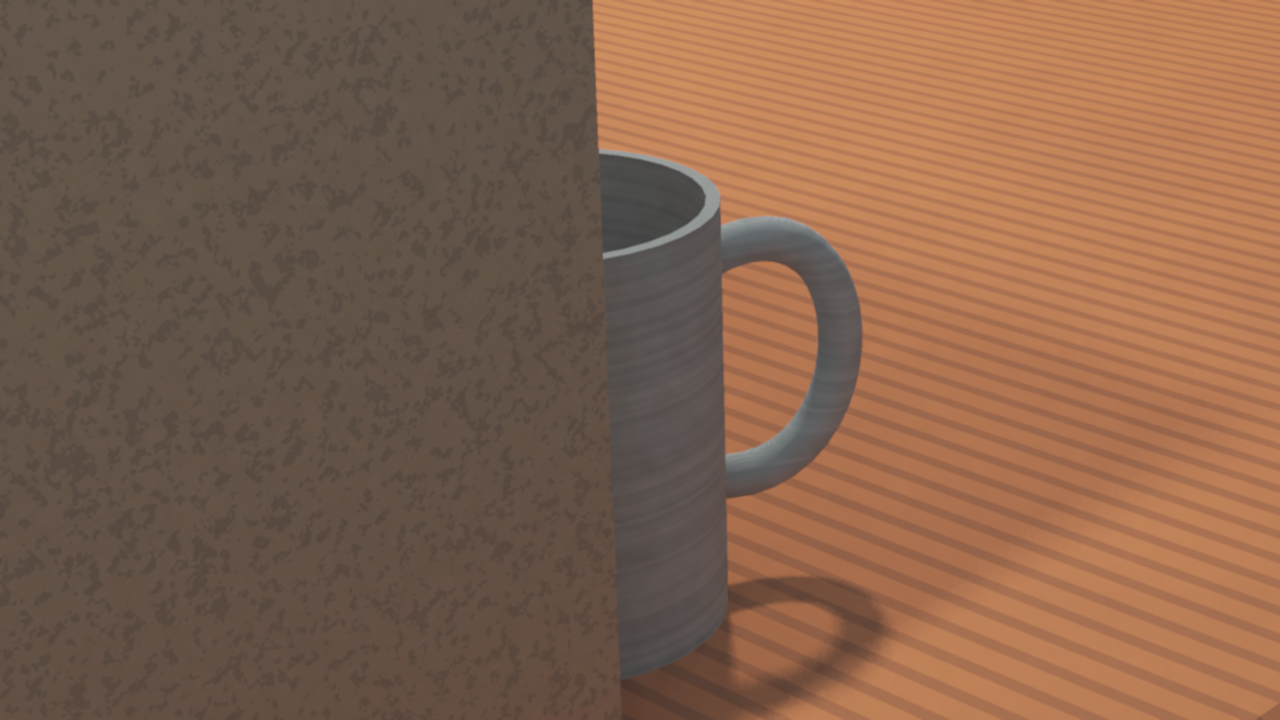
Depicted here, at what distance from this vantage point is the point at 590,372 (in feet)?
1.36

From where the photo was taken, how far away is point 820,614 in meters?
0.52

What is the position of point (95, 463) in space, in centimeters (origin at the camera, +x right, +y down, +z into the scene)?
(-8.2, 1.6, 35.7)

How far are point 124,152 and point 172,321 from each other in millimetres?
28

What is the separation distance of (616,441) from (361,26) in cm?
13.4

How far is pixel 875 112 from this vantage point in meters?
0.88

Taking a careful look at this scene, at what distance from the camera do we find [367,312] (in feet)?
1.25

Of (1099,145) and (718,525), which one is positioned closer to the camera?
(718,525)

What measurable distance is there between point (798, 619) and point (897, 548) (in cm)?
4.1

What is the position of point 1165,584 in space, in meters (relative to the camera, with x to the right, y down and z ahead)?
(0.116, 0.050, 0.527)

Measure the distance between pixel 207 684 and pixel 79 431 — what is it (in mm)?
52

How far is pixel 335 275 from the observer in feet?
1.23

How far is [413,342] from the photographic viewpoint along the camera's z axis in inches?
15.31

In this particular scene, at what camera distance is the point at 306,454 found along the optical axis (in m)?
0.38

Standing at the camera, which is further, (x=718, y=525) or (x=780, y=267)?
(x=780, y=267)

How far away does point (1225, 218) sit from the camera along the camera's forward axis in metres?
0.75

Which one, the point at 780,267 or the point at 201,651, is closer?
the point at 201,651

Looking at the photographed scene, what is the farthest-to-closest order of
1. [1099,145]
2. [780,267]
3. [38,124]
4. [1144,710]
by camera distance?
[1099,145] → [780,267] → [1144,710] → [38,124]

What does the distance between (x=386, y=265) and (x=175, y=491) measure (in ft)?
0.16

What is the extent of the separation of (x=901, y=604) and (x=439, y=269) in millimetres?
176

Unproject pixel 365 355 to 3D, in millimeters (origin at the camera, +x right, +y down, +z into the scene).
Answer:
(-44, -1, 383)

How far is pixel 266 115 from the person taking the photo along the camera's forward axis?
359 mm

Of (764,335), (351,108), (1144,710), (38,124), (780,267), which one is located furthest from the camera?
(780,267)
